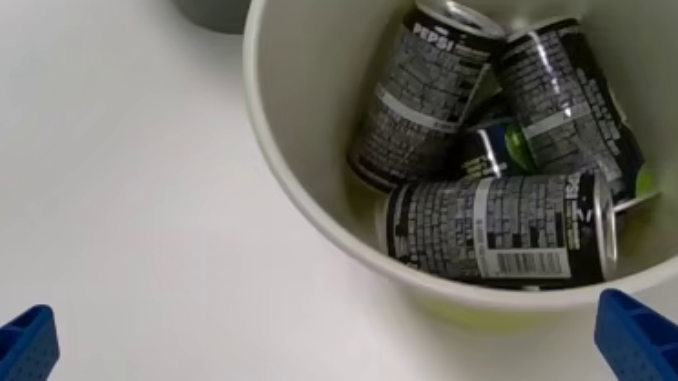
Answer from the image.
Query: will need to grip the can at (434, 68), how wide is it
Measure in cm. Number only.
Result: 5.1
